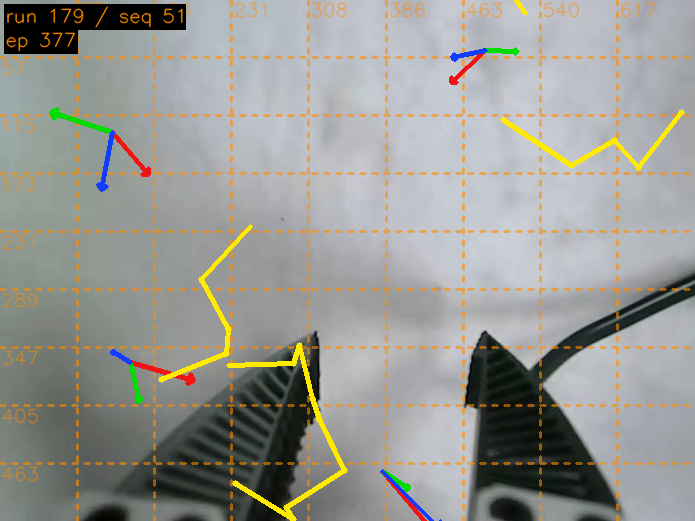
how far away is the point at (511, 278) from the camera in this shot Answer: 0.133 m
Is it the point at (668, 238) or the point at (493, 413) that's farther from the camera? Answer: the point at (668, 238)
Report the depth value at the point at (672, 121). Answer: 0.121 m
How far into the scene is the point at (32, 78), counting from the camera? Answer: 0.143 m
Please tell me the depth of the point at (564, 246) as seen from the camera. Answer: 0.130 m
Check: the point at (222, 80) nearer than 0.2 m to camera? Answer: yes
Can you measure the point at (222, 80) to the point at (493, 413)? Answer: 0.108 m
